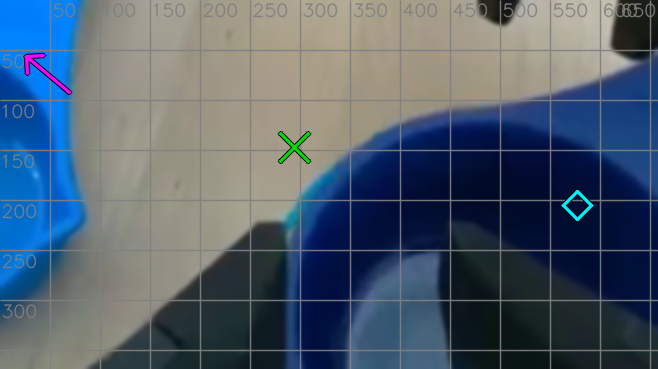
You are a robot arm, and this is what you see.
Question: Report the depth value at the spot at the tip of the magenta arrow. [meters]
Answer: It's roughly 0.170 m from the lens.

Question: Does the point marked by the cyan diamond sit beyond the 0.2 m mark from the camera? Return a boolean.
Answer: false

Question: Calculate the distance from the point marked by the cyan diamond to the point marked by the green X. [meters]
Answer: Straight line: 0.080 m.

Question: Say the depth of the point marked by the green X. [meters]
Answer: 0.206 m.

